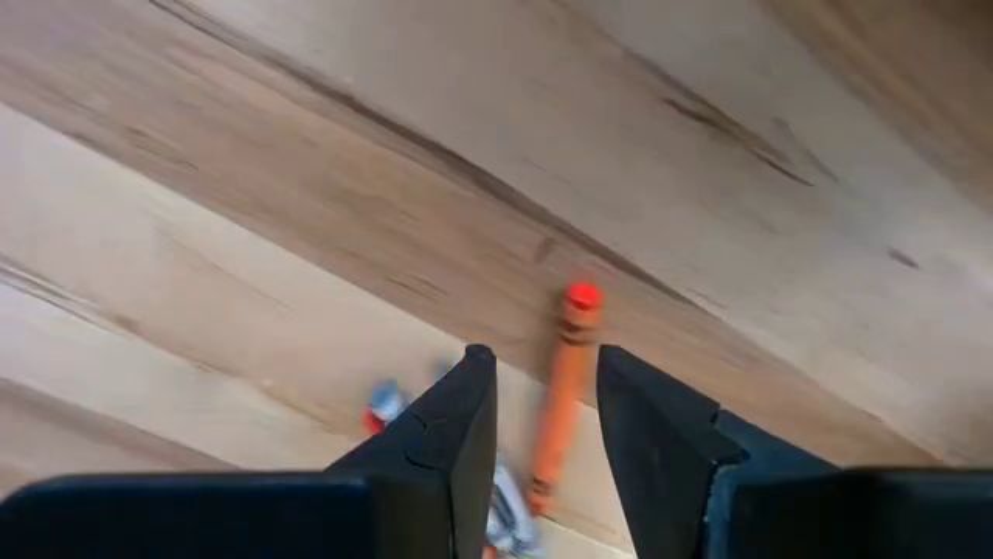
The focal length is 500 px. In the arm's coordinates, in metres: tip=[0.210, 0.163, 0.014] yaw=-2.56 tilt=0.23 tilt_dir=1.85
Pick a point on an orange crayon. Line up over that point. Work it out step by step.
Orange crayon: at (584, 300)
Where the gripper would land: (554, 303)
Error right in the picture ≈ 0.007 m
Error up in the picture ≈ 0.002 m
Picture right, in the arm's axes = (cos(yaw), sin(yaw)) = (cos(-2.56), sin(-2.56)) = (-0.836, -0.549)
Picture up, in the arm's axes = (-sin(yaw), cos(yaw)) = (0.549, -0.836)
Move = error right * picture right + error up * picture up = 0.007 * (-0.836, -0.549) + 0.002 * (0.549, -0.836) = (-0.005, -0.006) m
Target = tip + move = (0.210, 0.163) + (-0.005, -0.006) = (0.205, 0.157) m
Length of the move = sqrt((-0.005)^2 + (-0.006)^2) = 0.008 m
Already lined up (within 0.02 m)? 0.008 < 0.02, so yes
